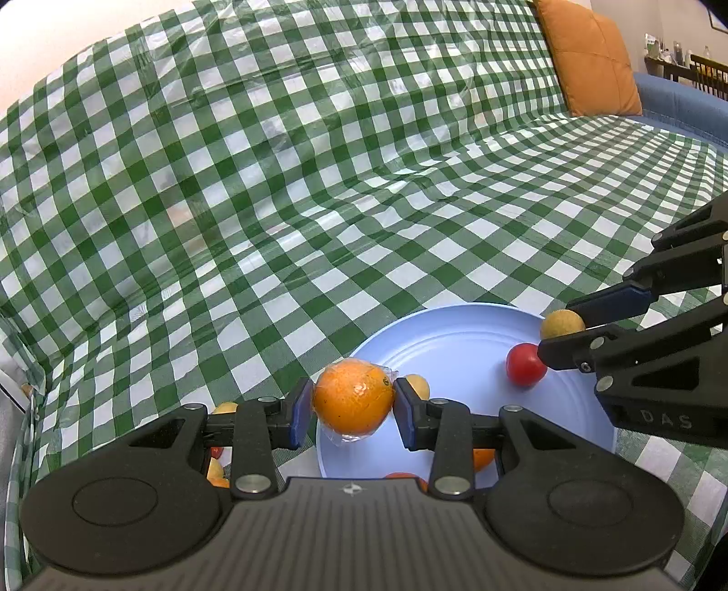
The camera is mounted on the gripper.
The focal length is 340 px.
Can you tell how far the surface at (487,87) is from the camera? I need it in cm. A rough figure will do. 61 cm.
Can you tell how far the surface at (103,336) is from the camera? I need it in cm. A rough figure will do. 41 cm.
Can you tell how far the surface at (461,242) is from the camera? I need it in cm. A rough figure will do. 38 cm.
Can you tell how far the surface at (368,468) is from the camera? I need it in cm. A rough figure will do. 21 cm.
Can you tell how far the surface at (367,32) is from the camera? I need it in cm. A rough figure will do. 48 cm.
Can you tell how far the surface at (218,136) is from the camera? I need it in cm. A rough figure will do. 44 cm.
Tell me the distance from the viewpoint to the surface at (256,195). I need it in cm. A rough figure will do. 50 cm.
